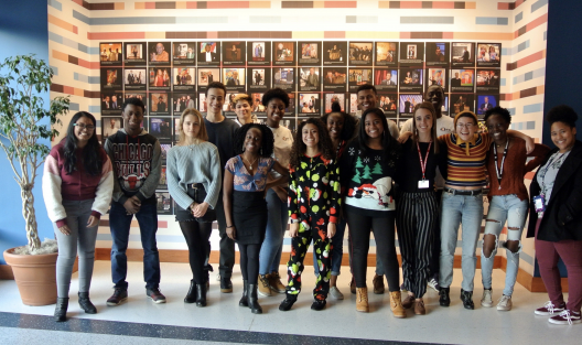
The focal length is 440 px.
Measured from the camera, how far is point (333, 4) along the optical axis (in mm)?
4873

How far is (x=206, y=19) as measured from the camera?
5006mm

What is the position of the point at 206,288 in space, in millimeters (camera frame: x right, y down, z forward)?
(-723, 994, 3835)

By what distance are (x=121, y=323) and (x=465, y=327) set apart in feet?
8.53

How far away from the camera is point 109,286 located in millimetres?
4297

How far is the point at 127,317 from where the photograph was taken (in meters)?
3.51

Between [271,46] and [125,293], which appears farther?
[271,46]

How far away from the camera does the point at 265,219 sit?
358 cm

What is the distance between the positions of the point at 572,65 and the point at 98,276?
5037 millimetres

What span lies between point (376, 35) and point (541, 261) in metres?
2.82

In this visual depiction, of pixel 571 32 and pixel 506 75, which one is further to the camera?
pixel 506 75

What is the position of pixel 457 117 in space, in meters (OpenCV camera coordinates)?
(1.37, -0.45, 3.59)

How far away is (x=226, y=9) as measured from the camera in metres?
4.97

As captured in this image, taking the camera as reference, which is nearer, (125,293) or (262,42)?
(125,293)

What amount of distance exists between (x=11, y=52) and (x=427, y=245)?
4331mm

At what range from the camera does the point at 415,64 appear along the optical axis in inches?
192

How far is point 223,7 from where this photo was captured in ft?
16.3

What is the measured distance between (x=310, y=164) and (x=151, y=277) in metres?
1.72

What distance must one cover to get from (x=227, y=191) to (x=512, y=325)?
243 cm

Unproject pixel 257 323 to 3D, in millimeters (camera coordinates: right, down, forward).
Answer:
(-255, 1148, 3385)

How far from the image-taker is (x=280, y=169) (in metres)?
3.66
